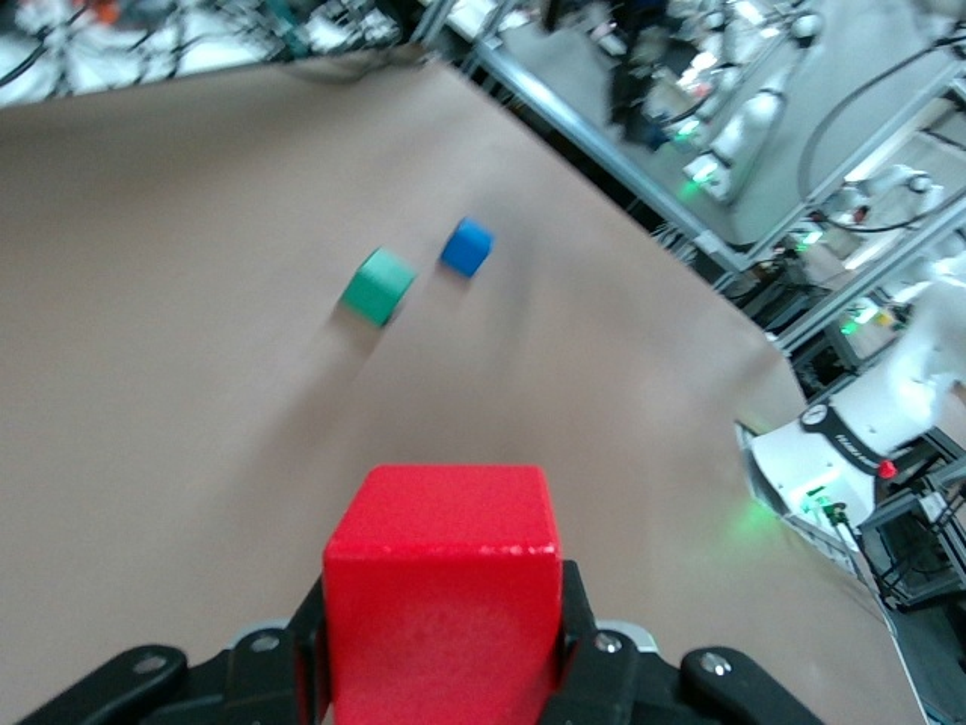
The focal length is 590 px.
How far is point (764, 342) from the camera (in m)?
1.515
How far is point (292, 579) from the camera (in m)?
0.375
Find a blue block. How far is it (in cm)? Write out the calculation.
Location: (471, 242)
Endpoints: (454, 268), (482, 226)
Apparent span = √((482 − 454)² + (268 − 226)²) = 50 px
Real span ≈ 6.5 cm
Depth = focal length × real span / apparent span = 590 × 6.5 / 50 = 76.7 cm
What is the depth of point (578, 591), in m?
0.140
